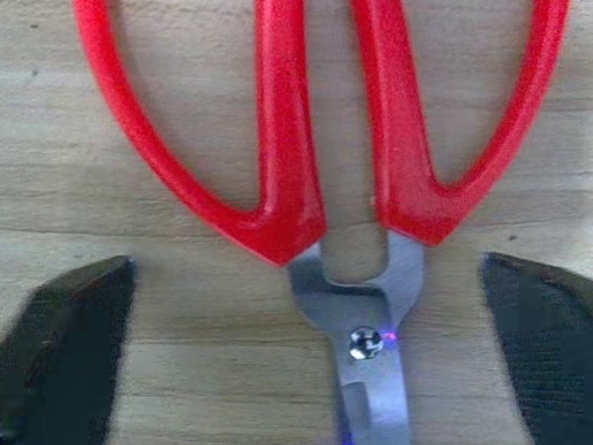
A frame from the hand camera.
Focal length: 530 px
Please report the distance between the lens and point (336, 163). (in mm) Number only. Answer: 100
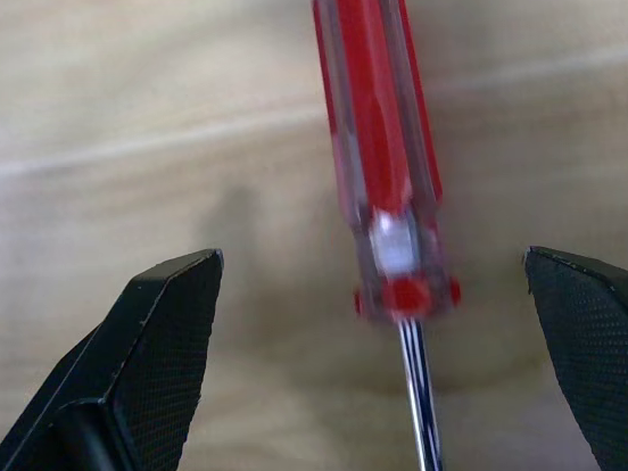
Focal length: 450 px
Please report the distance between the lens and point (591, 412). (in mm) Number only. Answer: 76
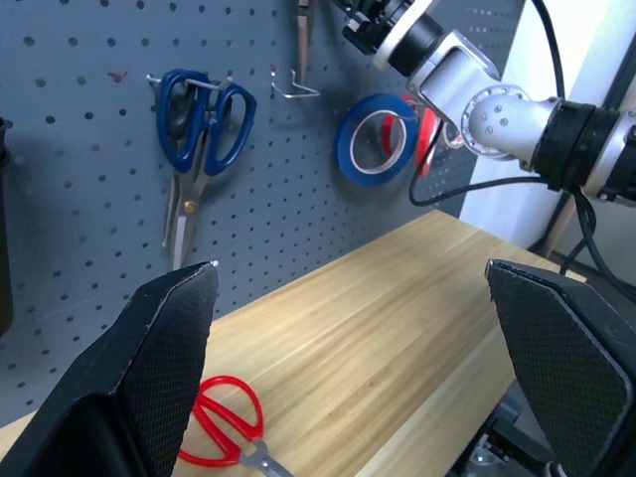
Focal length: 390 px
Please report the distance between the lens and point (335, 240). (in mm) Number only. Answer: 572
